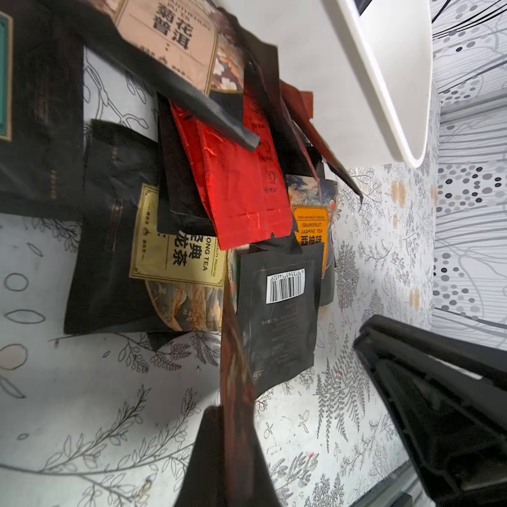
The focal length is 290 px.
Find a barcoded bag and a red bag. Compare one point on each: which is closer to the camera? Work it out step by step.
Barcoded bag: pixel (280, 279), depth ≈ 17.5 cm
Red bag: pixel (237, 176), depth ≈ 11.9 cm
Comparison: 11.9 < 17.5
Closer to the camera: red bag
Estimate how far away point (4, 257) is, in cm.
9.2
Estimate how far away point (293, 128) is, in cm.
13.4
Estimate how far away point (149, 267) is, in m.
0.119
